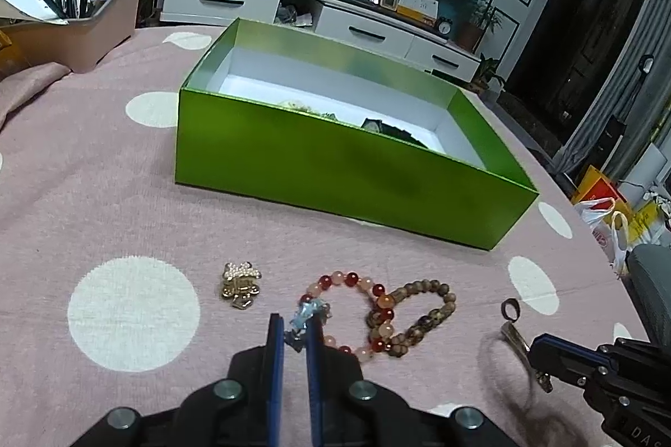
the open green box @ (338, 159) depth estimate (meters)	0.214
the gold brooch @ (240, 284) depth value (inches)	7.1
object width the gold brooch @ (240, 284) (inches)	0.8
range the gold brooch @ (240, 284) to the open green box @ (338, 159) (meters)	0.099
